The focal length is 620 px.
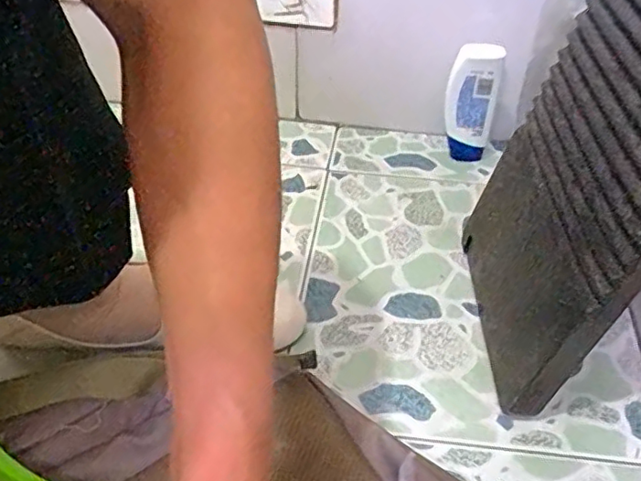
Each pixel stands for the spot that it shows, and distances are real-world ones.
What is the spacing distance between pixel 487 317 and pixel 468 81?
243 mm

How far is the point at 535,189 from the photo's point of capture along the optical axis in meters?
0.444

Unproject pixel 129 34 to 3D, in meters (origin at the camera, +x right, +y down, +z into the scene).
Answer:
(-0.076, -0.082, 0.251)

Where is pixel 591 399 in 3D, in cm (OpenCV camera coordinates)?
(20.2, 11.9, 45.8)

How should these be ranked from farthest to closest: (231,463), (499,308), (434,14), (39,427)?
(434,14), (499,308), (39,427), (231,463)

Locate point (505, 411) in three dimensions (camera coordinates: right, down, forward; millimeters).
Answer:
(134, 125, 447)

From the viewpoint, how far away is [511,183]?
487 mm

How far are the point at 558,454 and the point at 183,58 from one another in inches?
14.17

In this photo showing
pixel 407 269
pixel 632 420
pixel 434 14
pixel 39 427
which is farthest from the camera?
pixel 434 14

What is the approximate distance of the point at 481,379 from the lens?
1.543 feet

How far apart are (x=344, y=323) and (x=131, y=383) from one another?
17.5cm

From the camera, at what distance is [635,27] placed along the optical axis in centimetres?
36.2

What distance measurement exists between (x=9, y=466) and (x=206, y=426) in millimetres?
200

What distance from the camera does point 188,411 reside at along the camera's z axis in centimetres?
23.3

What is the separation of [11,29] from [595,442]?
1.440ft

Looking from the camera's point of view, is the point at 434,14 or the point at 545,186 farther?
the point at 434,14

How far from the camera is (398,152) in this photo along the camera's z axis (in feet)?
2.279

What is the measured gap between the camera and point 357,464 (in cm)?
38.3

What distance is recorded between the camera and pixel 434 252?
575 mm

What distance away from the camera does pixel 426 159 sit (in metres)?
0.681

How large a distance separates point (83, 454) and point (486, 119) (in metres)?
0.479

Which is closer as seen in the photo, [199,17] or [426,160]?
[199,17]

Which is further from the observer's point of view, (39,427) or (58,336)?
(58,336)
